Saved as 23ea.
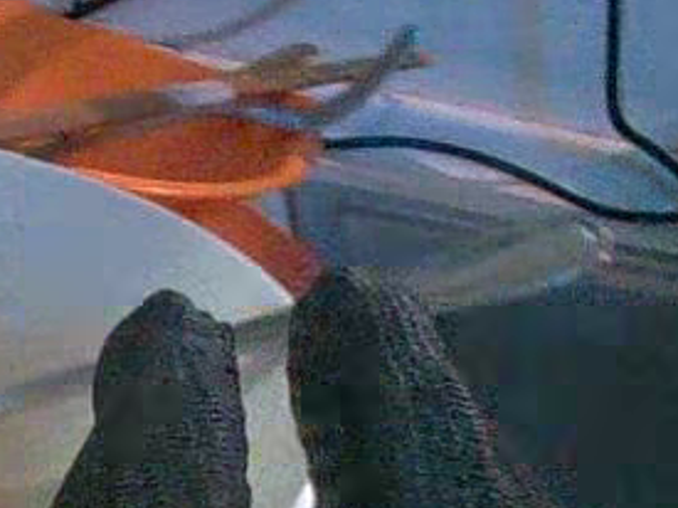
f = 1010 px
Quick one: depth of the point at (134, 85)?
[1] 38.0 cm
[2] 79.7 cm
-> 1
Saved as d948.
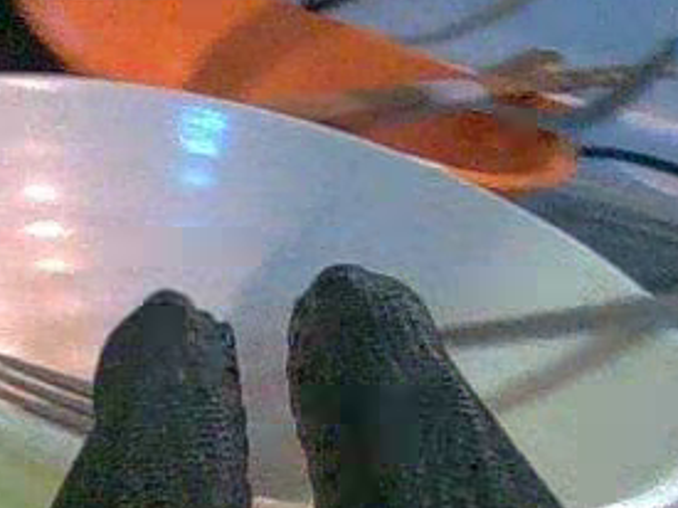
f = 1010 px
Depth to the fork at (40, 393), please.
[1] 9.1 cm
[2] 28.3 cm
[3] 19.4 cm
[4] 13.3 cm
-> 3
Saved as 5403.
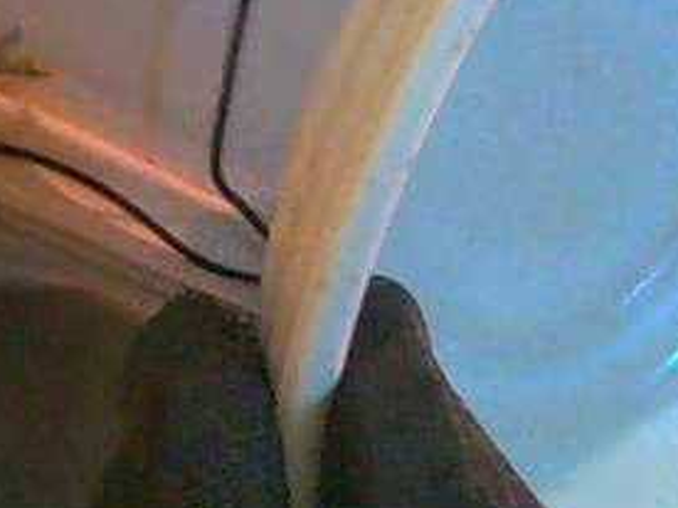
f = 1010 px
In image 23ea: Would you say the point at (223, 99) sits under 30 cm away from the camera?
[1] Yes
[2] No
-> 2
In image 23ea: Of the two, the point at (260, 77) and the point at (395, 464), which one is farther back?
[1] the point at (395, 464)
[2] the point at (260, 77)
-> 2
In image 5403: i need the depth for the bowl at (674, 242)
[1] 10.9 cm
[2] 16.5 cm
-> 2
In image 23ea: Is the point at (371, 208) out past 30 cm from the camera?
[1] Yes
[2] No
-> 1
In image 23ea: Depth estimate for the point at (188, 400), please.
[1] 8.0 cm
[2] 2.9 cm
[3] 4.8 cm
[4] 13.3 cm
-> 1
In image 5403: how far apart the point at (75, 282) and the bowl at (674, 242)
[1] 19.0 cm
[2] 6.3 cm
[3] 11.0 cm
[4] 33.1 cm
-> 4
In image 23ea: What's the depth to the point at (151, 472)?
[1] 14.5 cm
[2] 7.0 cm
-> 2
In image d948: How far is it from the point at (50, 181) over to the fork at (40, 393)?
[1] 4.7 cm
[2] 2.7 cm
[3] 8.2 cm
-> 1
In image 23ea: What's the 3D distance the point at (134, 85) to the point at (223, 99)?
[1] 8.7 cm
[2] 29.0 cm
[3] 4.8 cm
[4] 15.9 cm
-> 3
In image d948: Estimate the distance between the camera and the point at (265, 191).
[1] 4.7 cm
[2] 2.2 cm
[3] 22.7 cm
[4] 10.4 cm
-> 3
